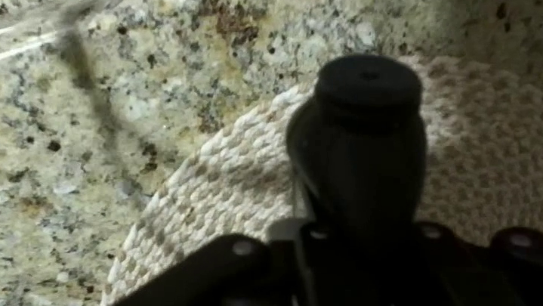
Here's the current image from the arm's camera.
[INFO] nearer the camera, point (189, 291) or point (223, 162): Point (189, 291).
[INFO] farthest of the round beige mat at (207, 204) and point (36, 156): The round beige mat at (207, 204).
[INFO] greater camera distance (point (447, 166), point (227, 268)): Point (447, 166).
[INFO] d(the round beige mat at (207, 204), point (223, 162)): 29mm.
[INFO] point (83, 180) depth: 299mm.
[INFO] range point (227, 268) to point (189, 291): 12mm.
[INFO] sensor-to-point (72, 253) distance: 318mm.
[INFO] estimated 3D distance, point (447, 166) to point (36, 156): 254mm.
